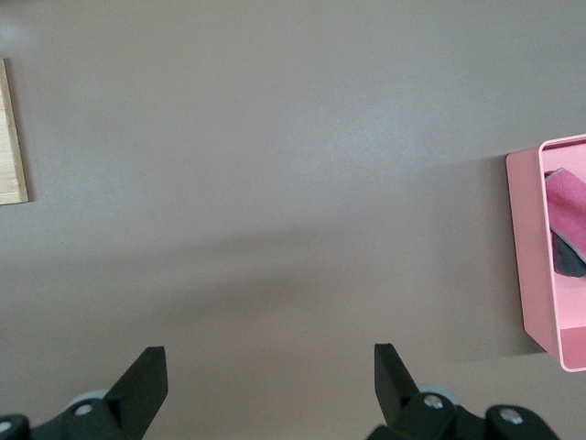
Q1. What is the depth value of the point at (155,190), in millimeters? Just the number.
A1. 598

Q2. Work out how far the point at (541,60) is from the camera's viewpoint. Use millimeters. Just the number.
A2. 537

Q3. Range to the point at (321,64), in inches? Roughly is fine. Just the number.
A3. 22

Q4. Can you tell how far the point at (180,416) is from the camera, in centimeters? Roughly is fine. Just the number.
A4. 64

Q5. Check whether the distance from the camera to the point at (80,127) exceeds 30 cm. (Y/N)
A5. Y

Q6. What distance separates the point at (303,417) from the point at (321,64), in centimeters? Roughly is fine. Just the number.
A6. 60

